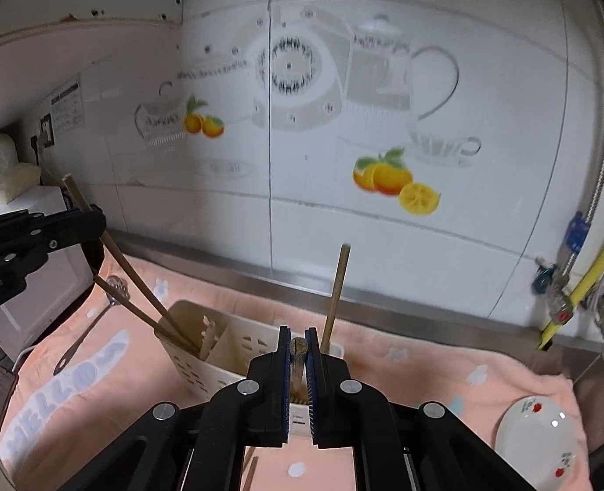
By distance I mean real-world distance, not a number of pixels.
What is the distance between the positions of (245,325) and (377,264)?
17.7cm

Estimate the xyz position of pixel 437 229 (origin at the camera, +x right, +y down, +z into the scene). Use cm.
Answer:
(15.6, -2.1, 28.5)

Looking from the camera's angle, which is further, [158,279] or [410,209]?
[158,279]

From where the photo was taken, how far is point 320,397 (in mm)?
71

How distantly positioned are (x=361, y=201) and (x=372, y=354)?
0.224m

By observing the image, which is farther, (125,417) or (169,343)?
(125,417)

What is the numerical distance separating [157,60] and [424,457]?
44.5 cm

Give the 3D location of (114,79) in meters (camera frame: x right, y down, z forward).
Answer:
(-0.298, -0.279, 0.299)

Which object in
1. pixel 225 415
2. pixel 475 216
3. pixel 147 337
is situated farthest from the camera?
pixel 147 337

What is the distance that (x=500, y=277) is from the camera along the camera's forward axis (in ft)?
0.918

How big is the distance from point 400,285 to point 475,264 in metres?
0.106

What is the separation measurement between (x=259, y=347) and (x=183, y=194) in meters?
0.251

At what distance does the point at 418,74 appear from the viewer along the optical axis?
0.683 feet

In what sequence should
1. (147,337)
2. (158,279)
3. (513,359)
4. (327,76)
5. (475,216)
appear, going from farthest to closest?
(158,279)
(147,337)
(513,359)
(475,216)
(327,76)

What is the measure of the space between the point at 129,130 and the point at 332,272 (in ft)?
1.282

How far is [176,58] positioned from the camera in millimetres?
264

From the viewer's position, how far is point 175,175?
363 millimetres

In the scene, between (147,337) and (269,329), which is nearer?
(269,329)

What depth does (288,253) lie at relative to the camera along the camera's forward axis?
0.371 metres

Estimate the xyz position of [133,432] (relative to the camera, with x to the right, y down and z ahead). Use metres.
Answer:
(-0.043, 0.046, 0.046)

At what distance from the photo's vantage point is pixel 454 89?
0.203m

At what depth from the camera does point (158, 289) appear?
17.70 inches

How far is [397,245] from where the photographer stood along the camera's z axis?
0.312 meters
